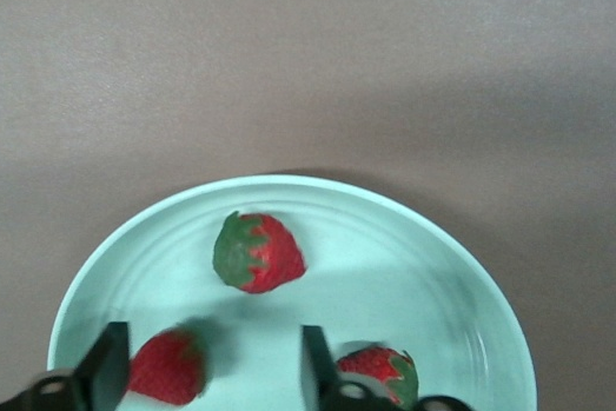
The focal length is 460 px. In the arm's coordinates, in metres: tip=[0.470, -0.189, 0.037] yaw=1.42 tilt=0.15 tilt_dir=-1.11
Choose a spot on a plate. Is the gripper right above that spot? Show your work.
Plate: at (452, 291)
Spot straight below the gripper: (231, 311)
Gap right in the picture: about 0.090 m
Gap up in the picture: about 0.018 m
Picture right, in the arm's axes = (cos(yaw), sin(yaw)) = (cos(1.42), sin(1.42)) = (0.150, 0.989)
Picture up, in the arm's axes = (-sin(yaw), cos(yaw)) = (-0.989, 0.150)
Move = gap right * picture right + gap up * picture up = 0.090 * (0.150, 0.989) + 0.018 * (-0.989, 0.150) = (-0.004, 0.092) m
Goal = tip + move = (0.470, -0.189) + (-0.004, 0.092) = (0.466, -0.097) m
Distance to move = sqrt((-0.004)^2 + 0.092^2) = 0.092 m
Lined up (within 0.02 m)? 0.092 >= 0.02, so no
